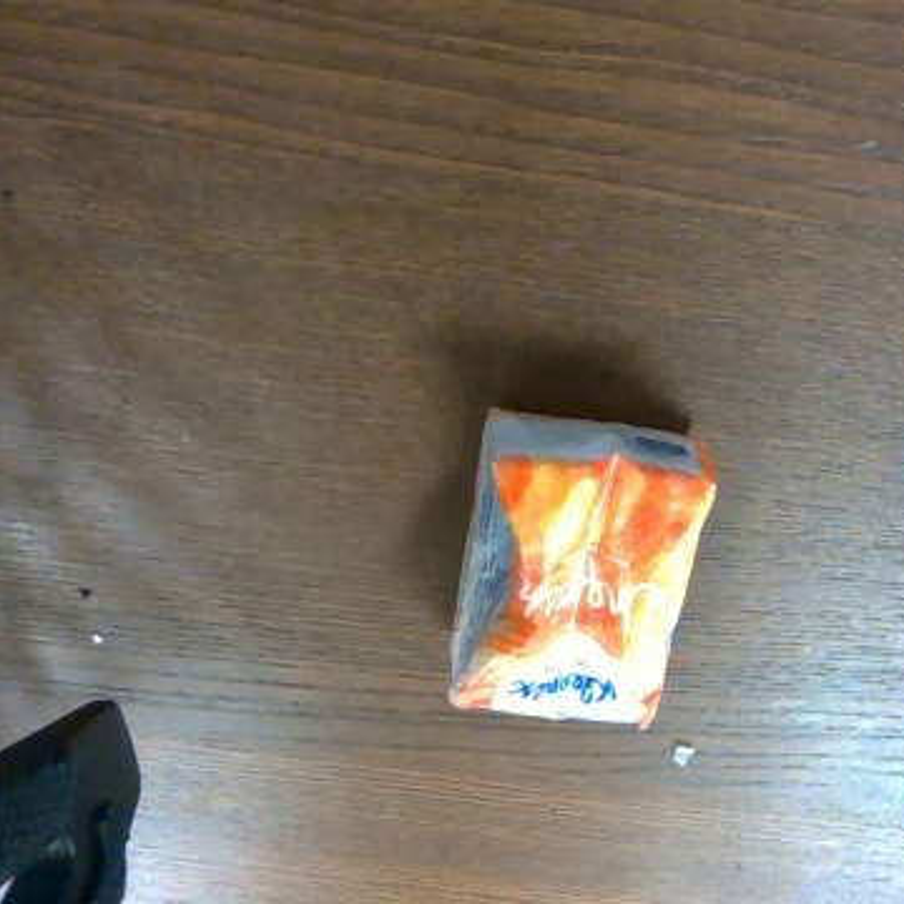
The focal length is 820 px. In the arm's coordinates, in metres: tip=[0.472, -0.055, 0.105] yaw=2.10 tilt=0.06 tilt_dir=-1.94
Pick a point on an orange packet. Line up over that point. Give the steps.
Orange packet: pixel (593, 500)
Where the gripper would land: (553, 450)
Gap right in the image ≈ 0.009 m
Gap up in the image ≈ -0.010 m
Image right, in the arm's axes = (cos(yaw), sin(yaw)) = (cos(2.10), sin(2.10)) = (-0.505, 0.863)
Image up, in the arm's axes = (-sin(yaw), cos(yaw)) = (-0.863, -0.505)
Move = gap right × image right + gap up × image up = 0.009 × (-0.505, 0.863) + (-0.010) × (-0.863, -0.505) = (0.004, 0.013) m
New position = tip + move = (0.472, -0.055) + (0.004, 0.013) = (0.476, -0.042) m
Length of the move = √(0.004² + 0.013²) = 0.014 m
Already lined up (within 0.02 m)? 0.014 < 0.02, so yes
